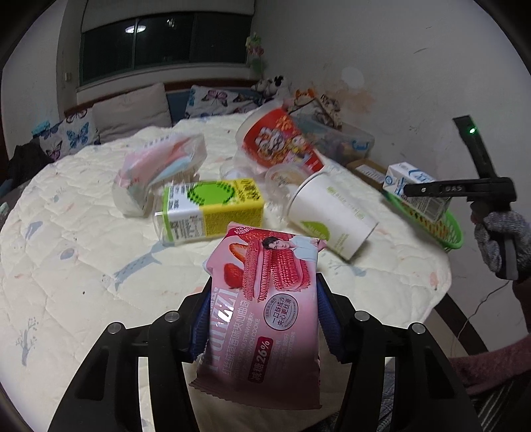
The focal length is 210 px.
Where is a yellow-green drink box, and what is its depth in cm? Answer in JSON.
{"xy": [209, 210], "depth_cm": 19.0}
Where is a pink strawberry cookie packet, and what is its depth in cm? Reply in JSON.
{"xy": [265, 298], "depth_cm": 10.2}
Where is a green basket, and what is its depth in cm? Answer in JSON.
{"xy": [441, 233], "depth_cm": 24.1}
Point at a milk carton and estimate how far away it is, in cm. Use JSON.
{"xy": [398, 175], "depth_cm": 25.5}
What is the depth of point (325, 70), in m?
1.143
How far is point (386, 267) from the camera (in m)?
0.210
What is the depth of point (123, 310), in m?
0.138
